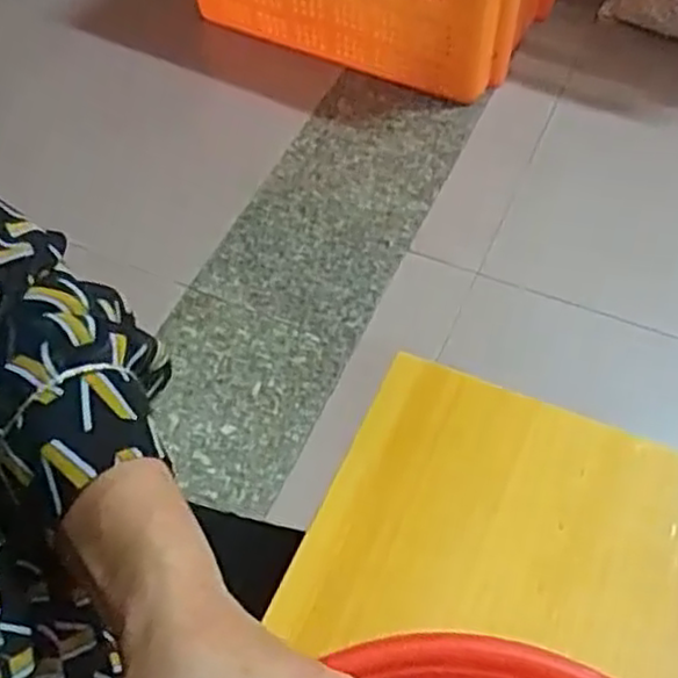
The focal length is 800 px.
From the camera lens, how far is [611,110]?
51.62 inches

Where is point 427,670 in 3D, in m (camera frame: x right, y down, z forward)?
(0.034, 0.124, 0.307)

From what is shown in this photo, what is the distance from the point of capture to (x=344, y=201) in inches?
46.30

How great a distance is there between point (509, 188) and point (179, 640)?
1.296m

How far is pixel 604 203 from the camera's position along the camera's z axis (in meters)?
1.387

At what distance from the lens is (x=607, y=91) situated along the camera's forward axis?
4.285 feet

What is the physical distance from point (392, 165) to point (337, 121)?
0.470ft

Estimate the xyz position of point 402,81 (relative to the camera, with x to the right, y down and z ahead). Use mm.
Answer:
(104, -423, 1293)

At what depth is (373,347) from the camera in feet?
3.945

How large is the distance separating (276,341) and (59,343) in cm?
71.1

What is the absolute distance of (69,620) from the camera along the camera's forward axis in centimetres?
35.0

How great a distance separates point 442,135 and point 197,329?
19.88 inches

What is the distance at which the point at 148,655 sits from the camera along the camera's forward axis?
0.805 ft

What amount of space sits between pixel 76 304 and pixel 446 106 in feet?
3.463

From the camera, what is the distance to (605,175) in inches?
53.78

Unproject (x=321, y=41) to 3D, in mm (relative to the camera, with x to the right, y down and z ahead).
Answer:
(-29, -496, 1308)

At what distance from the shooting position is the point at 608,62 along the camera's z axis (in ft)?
4.324

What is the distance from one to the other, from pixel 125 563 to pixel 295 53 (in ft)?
4.208
